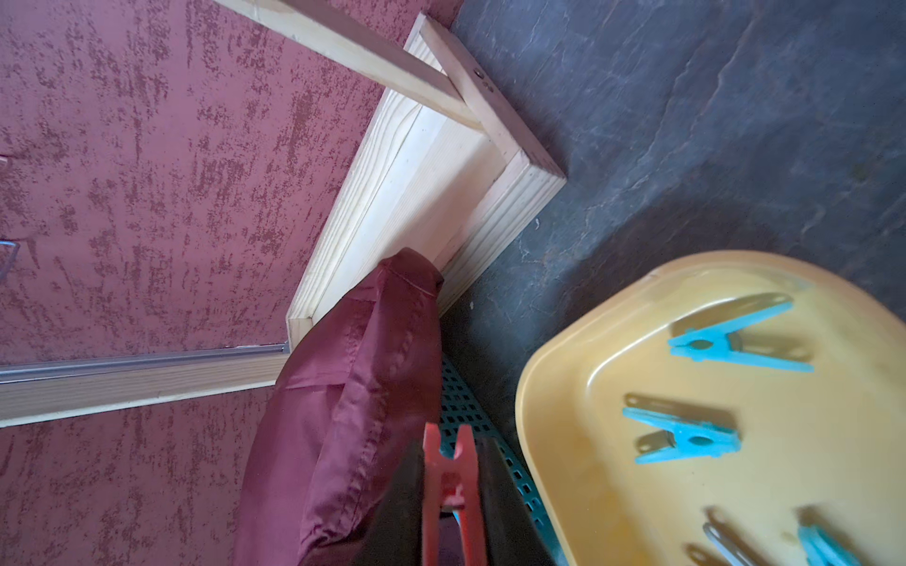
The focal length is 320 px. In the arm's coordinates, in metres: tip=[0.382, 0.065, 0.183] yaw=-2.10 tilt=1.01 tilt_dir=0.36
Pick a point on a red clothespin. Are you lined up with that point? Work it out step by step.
Red clothespin: at (449, 489)
Where the gripper would land if lowered straight down: (654, 382)
Error right in the image ≈ 0.017 m (as if seen from straight overhead; perspective puts the point's pixel left of the landing spot)
Error up in the image ≈ 0.003 m
Image right, in the arm's axes = (cos(yaw), sin(yaw)) = (cos(-2.10), sin(-2.10)) = (-0.505, -0.863)
Image up, in the arm's axes = (-sin(yaw), cos(yaw)) = (0.863, -0.505)
Move = error right × image right + error up × image up = 0.017 × (-0.505, -0.863) + 0.003 × (0.863, -0.505) = (-0.006, -0.016) m
New position = tip + move = (0.382, 0.065) + (-0.006, -0.016) = (0.376, 0.049) m
Length of the move = √((-0.006)² + (-0.016)²) = 0.017 m
Lined up (within 0.02 m)? 0.017 < 0.02, so yes
